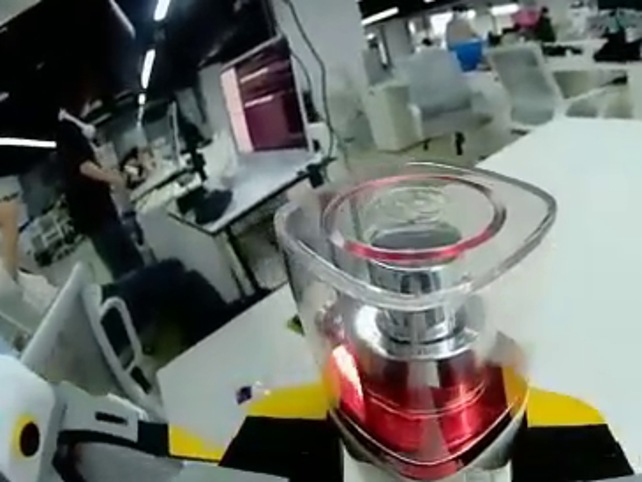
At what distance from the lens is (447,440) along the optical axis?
67mm

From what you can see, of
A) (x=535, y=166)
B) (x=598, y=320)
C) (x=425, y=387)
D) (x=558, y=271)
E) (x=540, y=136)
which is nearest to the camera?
(x=425, y=387)

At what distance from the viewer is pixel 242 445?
7.4 centimetres

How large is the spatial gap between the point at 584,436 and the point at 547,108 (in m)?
1.933

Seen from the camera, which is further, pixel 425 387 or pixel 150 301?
pixel 150 301

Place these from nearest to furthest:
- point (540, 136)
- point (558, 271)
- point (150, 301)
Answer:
point (558, 271) < point (540, 136) < point (150, 301)

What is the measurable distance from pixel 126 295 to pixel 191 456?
1.269m

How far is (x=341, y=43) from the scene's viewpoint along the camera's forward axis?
4.234 m

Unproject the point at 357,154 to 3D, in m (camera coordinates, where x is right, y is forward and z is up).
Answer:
(0.382, 4.028, 0.946)

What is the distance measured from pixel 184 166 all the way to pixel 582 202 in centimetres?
133.5

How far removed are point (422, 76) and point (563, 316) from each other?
2.618 metres

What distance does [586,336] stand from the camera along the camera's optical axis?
0.279m

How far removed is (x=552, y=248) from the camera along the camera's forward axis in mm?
415

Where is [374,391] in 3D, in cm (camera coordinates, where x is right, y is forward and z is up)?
(0.9, 7.0, -3.0)

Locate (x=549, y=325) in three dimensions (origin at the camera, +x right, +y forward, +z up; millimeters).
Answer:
(222, 315, -90)

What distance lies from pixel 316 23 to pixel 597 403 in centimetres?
480.0

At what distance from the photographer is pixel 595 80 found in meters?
1.684

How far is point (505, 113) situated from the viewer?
187.0cm

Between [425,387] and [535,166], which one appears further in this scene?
[535,166]

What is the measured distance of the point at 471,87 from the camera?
242.0 cm

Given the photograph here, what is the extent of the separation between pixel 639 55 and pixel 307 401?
8.779 ft

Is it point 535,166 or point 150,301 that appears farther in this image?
point 150,301

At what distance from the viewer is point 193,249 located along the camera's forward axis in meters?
1.738
